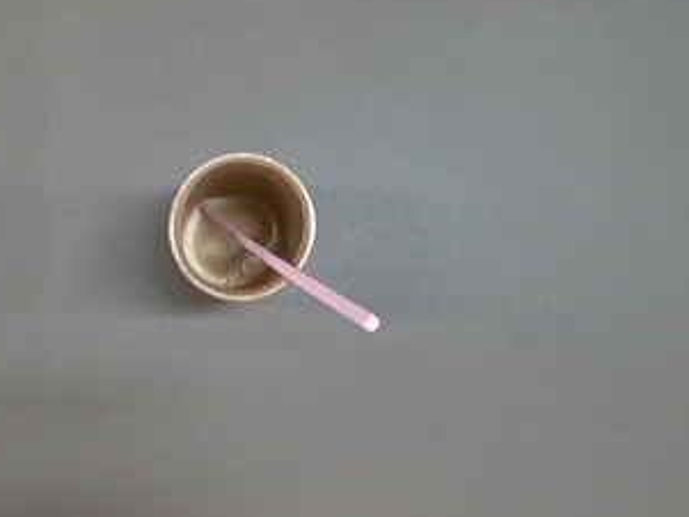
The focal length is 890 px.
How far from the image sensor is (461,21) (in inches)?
25.53

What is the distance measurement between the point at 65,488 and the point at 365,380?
22.5 centimetres

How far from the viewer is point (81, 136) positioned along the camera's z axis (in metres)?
0.602

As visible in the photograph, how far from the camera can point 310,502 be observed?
2.031 feet

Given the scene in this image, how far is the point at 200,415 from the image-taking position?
0.608 meters

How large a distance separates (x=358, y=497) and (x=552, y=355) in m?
0.169

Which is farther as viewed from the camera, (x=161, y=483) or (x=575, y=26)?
(x=575, y=26)

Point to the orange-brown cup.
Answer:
(241,232)

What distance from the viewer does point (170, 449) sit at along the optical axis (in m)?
0.604

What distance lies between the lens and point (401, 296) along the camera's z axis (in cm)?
63.5

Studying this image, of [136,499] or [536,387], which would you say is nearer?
[136,499]

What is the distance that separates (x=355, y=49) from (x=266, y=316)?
0.192 meters

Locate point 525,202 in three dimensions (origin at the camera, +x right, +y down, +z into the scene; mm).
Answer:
(122, -36, 652)

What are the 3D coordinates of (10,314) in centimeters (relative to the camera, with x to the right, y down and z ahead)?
(-23.1, 3.7, 58.8)

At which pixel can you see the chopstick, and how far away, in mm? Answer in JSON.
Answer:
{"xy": [294, 273], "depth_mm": 486}

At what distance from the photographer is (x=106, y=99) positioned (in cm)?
60.5

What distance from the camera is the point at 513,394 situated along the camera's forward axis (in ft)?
2.120

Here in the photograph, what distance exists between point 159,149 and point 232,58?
0.079m

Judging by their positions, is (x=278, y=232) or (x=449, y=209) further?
(x=449, y=209)
